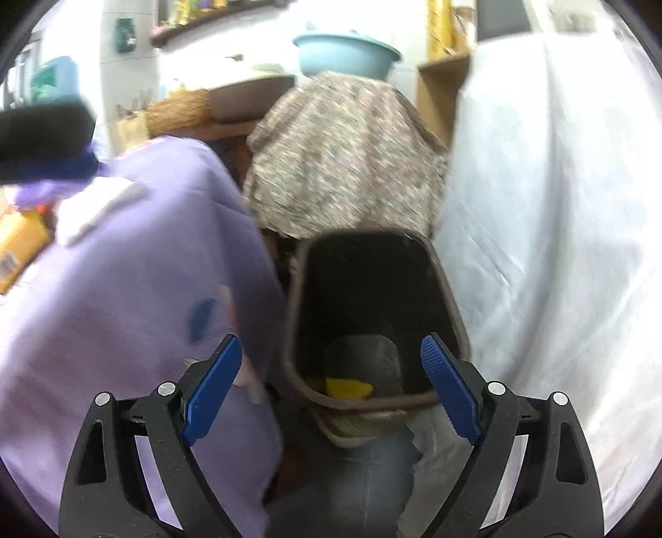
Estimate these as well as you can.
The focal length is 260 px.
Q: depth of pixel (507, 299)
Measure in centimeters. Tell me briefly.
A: Maybe 27.6 cm.
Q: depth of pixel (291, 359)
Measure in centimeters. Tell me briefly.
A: Maybe 25.6 cm.
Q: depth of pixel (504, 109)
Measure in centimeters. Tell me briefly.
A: Maybe 23.9 cm.
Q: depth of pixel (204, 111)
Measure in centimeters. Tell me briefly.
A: Maybe 66.7 cm.
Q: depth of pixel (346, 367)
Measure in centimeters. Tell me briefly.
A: Maybe 54.2 cm.
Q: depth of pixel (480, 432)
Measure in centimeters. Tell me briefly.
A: Maybe 5.3 cm.
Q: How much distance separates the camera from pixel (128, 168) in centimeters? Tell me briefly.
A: Approximately 30.3 cm.
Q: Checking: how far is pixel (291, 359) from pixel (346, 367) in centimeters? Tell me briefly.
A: 32.2 cm
